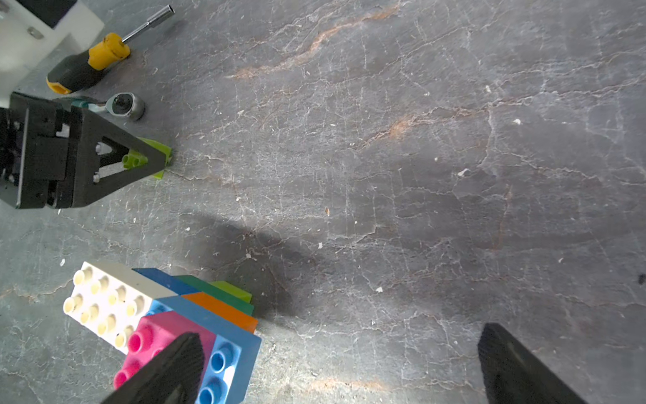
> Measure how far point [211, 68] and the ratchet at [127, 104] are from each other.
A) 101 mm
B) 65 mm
A)
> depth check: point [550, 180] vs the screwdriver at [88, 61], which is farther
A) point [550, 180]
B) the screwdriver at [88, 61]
B)
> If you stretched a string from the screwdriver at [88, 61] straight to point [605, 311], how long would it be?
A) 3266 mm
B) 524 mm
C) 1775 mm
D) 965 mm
B)
